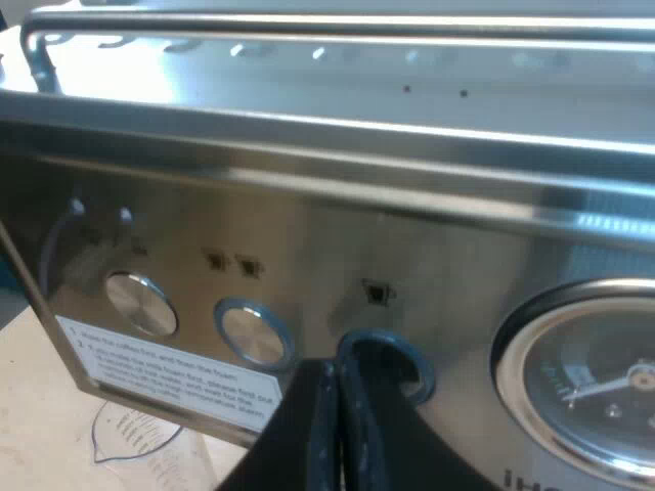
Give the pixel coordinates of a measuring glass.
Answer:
[130,435]

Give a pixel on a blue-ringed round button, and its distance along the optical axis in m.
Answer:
[394,354], 0.122 m

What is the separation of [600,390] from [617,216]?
0.115 ft

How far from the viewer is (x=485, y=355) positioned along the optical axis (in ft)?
0.369

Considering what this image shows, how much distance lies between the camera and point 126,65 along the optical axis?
12.6 centimetres

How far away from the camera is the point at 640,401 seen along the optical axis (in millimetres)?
105

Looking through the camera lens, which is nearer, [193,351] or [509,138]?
[509,138]

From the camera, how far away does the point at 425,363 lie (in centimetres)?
12.0

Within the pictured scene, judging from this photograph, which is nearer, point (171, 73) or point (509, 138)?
point (509, 138)

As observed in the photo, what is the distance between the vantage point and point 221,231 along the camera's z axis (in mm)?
121

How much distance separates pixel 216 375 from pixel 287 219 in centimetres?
5.8

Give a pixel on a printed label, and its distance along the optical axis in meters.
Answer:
(164,368), 0.161 meters

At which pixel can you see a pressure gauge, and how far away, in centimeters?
(599, 394), 10.8 centimeters

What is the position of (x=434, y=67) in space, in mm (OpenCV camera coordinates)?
(17, -33, 109)

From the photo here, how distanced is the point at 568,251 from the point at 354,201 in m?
0.034

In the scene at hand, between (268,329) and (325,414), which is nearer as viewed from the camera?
(325,414)

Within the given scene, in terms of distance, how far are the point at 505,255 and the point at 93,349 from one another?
11.9cm

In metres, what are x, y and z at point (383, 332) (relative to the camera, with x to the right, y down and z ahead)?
(0.009, 0.015, 0.120)

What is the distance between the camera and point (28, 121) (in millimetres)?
125

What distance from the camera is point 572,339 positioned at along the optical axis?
103 millimetres

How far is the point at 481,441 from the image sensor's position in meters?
0.127
